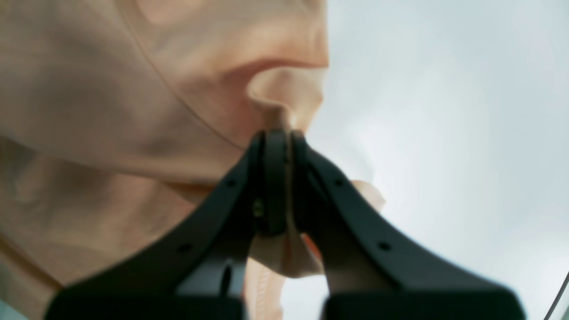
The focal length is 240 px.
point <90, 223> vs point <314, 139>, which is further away Point <314, 139> is more distant.
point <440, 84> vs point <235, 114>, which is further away Point <440, 84> is more distant.
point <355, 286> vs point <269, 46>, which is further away Point <269, 46> is more distant.
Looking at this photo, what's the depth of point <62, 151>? Its depth is about 132 mm.
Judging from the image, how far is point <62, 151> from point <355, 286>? Roughly 160 mm.
